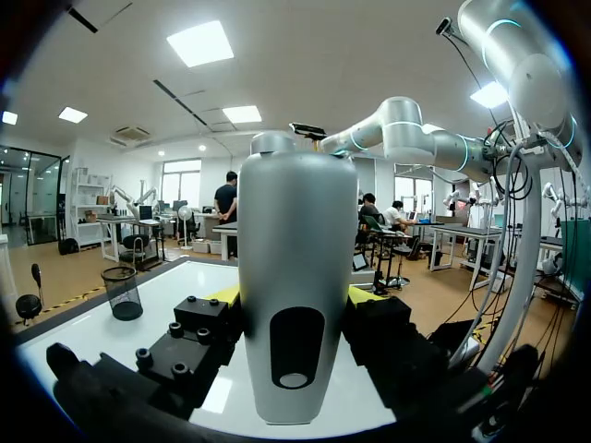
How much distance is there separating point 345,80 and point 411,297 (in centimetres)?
281.1

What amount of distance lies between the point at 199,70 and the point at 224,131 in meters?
2.170

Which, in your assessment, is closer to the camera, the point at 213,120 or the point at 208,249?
the point at 213,120

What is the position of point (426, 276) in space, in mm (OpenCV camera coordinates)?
(2032, 949, 2425)

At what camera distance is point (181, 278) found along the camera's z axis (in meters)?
0.531

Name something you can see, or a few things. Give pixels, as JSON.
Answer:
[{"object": "probe", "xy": [295, 305]}]

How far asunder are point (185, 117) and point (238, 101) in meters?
1.194

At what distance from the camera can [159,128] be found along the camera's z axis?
122.21 inches

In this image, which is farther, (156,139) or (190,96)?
(156,139)

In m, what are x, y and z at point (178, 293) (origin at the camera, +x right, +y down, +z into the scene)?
(-0.310, 0.210, 0.423)

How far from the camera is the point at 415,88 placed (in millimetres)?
1832

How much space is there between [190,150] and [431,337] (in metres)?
5.929

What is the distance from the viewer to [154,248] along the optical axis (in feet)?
9.418

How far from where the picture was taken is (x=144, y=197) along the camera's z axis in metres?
2.948

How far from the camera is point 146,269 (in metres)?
2.248

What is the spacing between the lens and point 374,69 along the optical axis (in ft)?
5.541

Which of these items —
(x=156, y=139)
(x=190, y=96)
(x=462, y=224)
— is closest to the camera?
(x=190, y=96)

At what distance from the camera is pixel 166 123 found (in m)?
2.934
